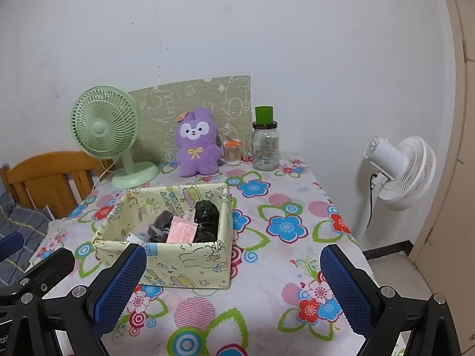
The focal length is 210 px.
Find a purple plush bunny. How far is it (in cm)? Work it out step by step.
Location: (198, 155)
Opposite edges: (176, 143), (216, 140)
Apparent size = sqrt((216 - 176)^2 + (143 - 140)^2) = 40 px
True size: about 12.4 cm
Distance from the camera = focal length * true size / apparent size = 210 * 12.4 / 40 = 65.1 cm
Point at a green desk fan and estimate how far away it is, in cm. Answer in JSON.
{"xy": [104, 116], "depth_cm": 46.8}
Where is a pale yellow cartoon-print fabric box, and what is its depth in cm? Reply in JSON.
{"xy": [200, 266], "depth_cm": 26.1}
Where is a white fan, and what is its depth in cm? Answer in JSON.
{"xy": [405, 166], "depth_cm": 55.5}
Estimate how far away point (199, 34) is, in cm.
56.4
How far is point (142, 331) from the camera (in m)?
0.226
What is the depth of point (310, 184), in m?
0.542
